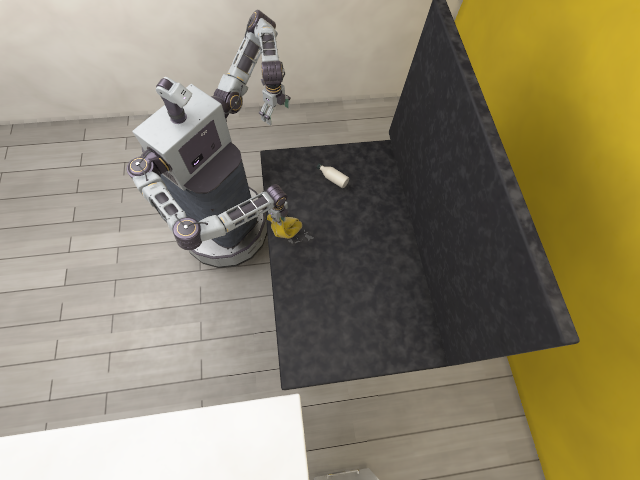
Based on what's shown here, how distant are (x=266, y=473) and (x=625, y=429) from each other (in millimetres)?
1549

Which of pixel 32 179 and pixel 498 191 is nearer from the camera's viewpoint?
pixel 498 191

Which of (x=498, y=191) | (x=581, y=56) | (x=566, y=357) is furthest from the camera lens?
(x=566, y=357)

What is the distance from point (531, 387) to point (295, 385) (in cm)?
152.2

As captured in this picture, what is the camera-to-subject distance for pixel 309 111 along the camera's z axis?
3.146 metres

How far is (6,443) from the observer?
1.480 metres

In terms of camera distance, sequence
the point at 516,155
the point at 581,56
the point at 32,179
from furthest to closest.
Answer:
the point at 32,179 → the point at 516,155 → the point at 581,56

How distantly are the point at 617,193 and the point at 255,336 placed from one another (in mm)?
2048

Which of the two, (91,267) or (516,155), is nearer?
(516,155)

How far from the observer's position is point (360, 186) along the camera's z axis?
2022 millimetres

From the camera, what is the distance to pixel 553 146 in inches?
71.83

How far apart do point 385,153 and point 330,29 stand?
3.646 feet

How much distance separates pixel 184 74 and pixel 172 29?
1.205 feet

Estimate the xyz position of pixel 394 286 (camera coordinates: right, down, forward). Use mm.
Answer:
(368, 230, 1810)

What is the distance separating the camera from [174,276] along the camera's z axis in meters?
2.534

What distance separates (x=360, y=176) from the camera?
80.57 inches

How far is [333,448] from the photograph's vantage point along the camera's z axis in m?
2.177

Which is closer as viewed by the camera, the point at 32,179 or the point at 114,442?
the point at 114,442

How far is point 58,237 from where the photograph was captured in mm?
2604

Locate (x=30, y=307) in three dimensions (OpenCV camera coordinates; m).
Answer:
(-1.903, 0.444, 2.409)

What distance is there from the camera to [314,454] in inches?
85.06

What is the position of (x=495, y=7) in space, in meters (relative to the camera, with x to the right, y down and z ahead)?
(1.033, -1.369, 2.157)

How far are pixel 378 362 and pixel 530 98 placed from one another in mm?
1589
